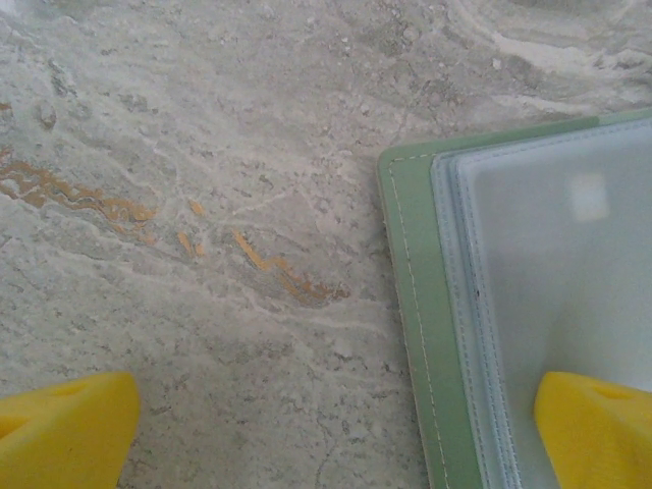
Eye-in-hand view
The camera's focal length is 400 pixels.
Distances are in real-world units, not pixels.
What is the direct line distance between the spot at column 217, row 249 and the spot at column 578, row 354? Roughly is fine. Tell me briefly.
Somewhere around 96 mm.
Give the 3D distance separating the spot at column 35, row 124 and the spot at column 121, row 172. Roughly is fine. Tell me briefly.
About 27 mm.
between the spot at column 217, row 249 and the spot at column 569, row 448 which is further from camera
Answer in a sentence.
The spot at column 217, row 249 lies farther out.
